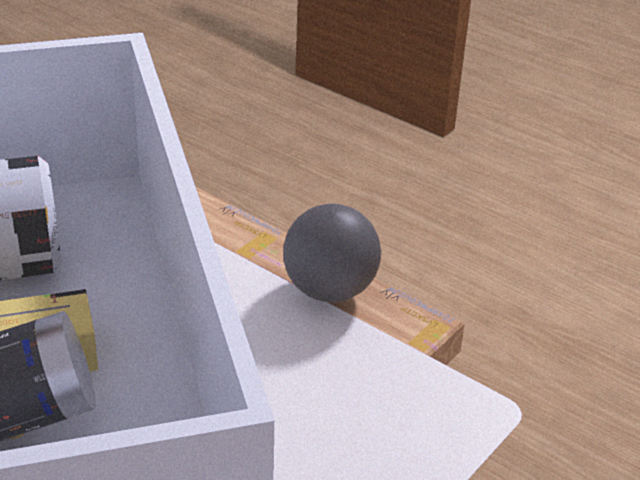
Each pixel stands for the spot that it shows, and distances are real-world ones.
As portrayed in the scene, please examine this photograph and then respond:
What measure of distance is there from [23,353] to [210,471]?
141mm

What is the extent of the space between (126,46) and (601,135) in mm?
1752

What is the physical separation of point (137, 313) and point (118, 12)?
2150mm

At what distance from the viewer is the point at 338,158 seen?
7.545ft

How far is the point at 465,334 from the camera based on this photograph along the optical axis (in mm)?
1885

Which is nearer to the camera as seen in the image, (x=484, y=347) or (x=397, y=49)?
(x=484, y=347)

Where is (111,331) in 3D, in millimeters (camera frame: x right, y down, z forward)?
(-136, 60, 745)

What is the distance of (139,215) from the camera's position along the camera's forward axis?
0.85 metres

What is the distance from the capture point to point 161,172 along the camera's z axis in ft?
2.44

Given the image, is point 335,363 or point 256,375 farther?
point 335,363

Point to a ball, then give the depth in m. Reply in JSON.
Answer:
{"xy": [332, 252], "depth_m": 0.738}

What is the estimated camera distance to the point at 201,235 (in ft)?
2.09

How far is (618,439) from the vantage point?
1.71 m

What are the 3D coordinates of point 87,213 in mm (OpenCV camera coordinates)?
(-173, -20, 848)

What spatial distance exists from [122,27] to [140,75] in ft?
6.58

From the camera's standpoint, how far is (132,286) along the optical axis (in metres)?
0.78

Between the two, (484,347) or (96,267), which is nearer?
(96,267)

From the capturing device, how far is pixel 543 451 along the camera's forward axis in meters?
1.68
